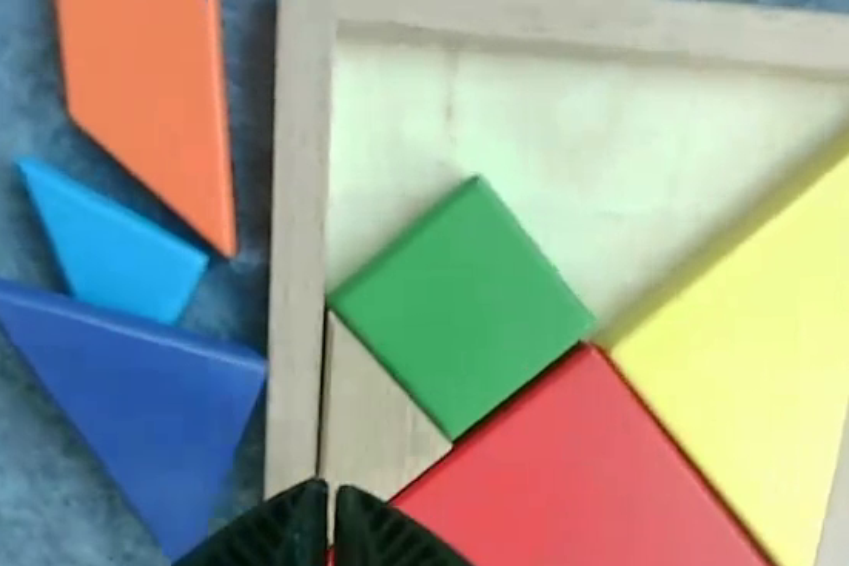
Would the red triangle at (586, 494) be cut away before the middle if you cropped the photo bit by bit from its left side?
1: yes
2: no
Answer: 2
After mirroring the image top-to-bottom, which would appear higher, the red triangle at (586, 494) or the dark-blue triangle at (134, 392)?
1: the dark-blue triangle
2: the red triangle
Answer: 2
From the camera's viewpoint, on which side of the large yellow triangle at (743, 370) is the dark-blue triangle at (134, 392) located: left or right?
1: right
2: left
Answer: 2
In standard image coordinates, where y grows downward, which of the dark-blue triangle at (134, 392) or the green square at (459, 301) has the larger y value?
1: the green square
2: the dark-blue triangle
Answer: 2
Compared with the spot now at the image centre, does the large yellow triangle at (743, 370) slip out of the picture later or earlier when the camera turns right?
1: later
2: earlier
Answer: 1
